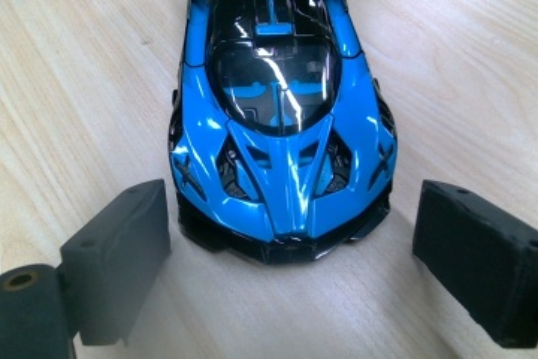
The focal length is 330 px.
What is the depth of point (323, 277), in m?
0.098
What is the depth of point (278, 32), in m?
0.106
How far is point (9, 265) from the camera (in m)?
0.101
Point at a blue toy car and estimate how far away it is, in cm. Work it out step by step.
Position in the image: (283, 136)
Edges: (169, 131), (395, 131)
Size in pixels = 395 − 169 = 226 px
Real size ≈ 6.6 cm
Distance = focal length × real size ÷ size in pixels = 330 × 6.6 ÷ 226 = 9.6 cm
